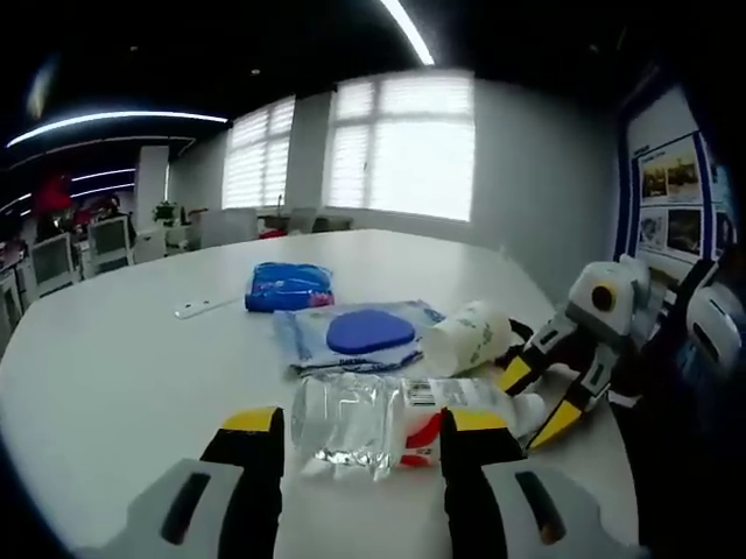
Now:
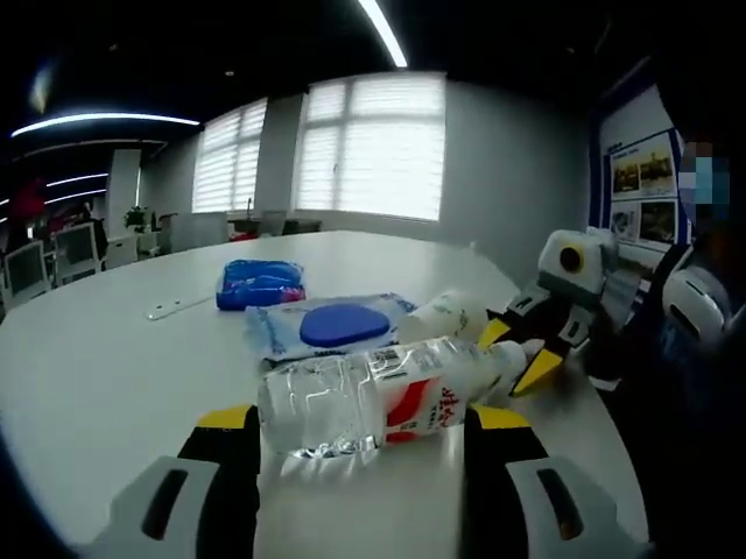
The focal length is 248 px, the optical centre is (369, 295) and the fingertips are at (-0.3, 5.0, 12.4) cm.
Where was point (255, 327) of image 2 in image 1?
[283, 332]
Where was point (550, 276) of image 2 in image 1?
[579, 310]
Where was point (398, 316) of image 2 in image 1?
[423, 326]
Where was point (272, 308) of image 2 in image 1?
[300, 312]
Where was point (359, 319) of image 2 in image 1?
[385, 327]
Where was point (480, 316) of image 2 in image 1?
[504, 328]
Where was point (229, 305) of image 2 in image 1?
[257, 307]
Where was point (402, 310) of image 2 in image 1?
[428, 319]
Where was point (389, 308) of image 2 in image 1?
[416, 316]
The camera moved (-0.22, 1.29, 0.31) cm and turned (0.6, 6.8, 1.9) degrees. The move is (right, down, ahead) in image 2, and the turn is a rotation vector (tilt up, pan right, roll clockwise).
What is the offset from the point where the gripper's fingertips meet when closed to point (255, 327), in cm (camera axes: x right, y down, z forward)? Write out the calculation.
Same point in image 1: (283, 332)
Lens distortion: small
With the camera's turn undone = (283, 332) rotated by (-0.6, -6.8, -1.9) degrees = (250, 340)
Parallax in y = 340 - 327 = 13 px
Pixels from centre = 340 - 295 = 45 px
Depth = (focal length * move down - pixels from centre * move ahead) / parallax = (248 * 1.29 - 45 * 0.31) / 13 = (319.92 - 13.95) / 13 = 305.97 / 13 = 23.5 cm
Right of the camera ≈ -11.7 cm
Down from the camera ≈ 3.4 cm
Offset = (right, down, depth) - fingertips = (-11.7, 3.4, 23.5) - (-0.3, 5.0, 12.4) = (-11.4, -1.6, 11.1) cm
Between the fingers? no
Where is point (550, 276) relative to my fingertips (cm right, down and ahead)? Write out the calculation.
Same point in image 1: (579, 310)
Lens distortion: too large to triangulate
Depth by eye ≈ 19.7 cm
Right of the camera ≈ 18.1 cm
Down from the camera ≈ -1.9 cm
Offset = (right, down, depth) - fingertips = (18.1, -1.9, 19.7) - (-0.3, 5.0, 12.4) = (18.4, -6.9, 7.3) cm
Between the fingers? no
